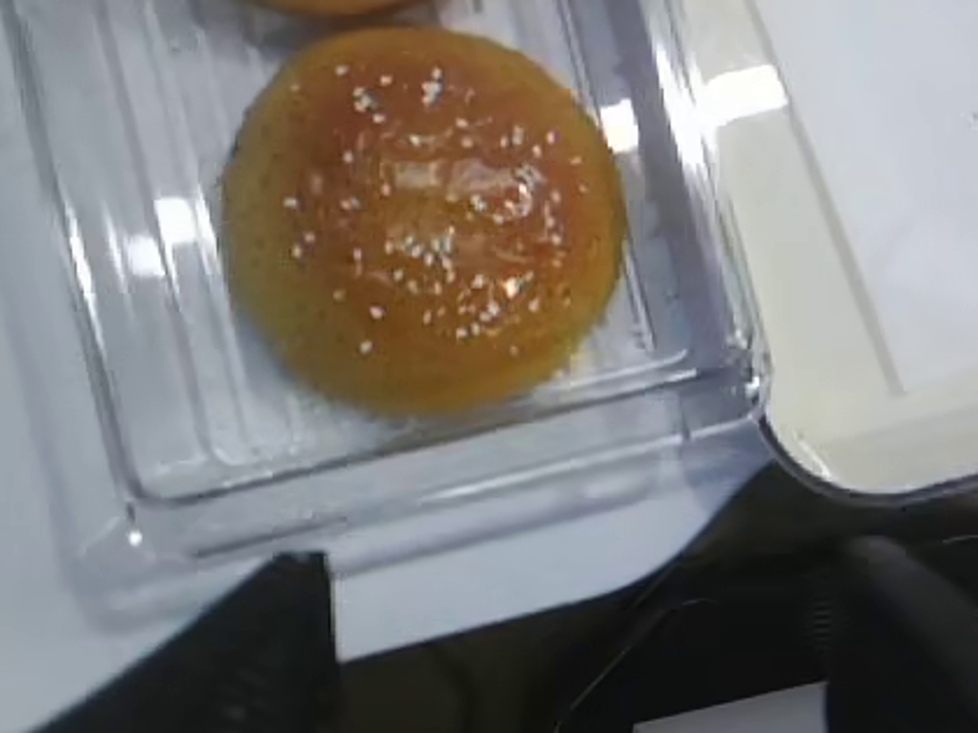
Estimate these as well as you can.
How wide should I open the fingers to get around the duller seeded bun? -> My estimate is 8.8cm.
